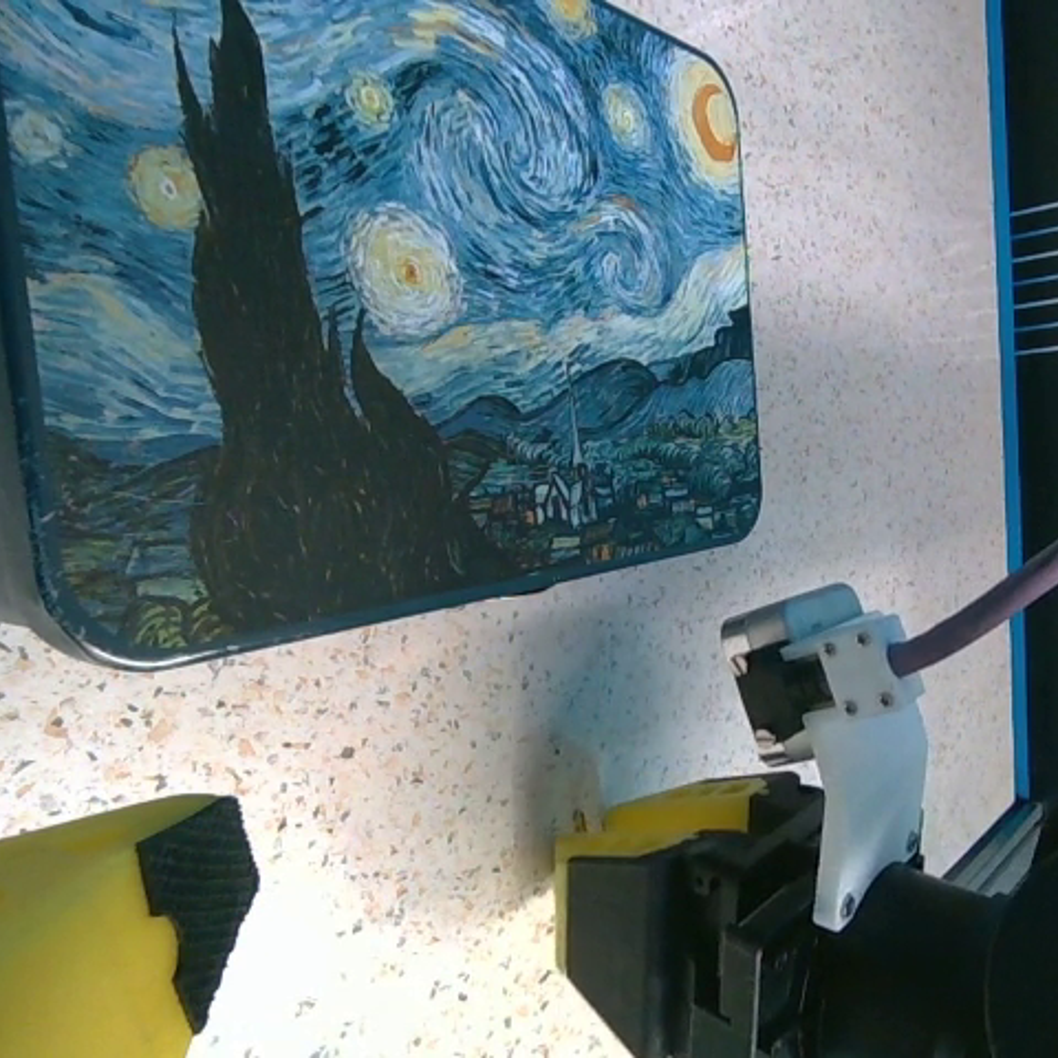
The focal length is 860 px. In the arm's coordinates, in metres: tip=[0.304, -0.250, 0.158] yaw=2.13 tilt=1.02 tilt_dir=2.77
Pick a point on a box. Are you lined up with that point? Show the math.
Box: at (366, 309)
Spot straight below the gripper: (128, 710)
Offset right in the picture ≈ 0.008 m
Offset up in the picture ≈ 0.074 m
Picture right, in the arm's axes = (cos(yaw), sin(yaw)) = (cos(2.13), sin(2.13)) = (-0.531, 0.848)
Picture up, in the arm's axes = (-sin(yaw), cos(yaw)) = (-0.848, -0.531)
Move = offset right · picture right + offset up · picture up = 0.008 · (-0.531, 0.848) + 0.074 · (-0.848, -0.531) = (-0.067, -0.033) m
Target = tip + move = (0.304, -0.250) + (-0.067, -0.033) = (0.237, -0.283) m
Distance to move = √((-0.067)² + (-0.033)²) = 0.075 m
Lined up (within 0.02 m)? 0.075 ≥ 0.02, so no
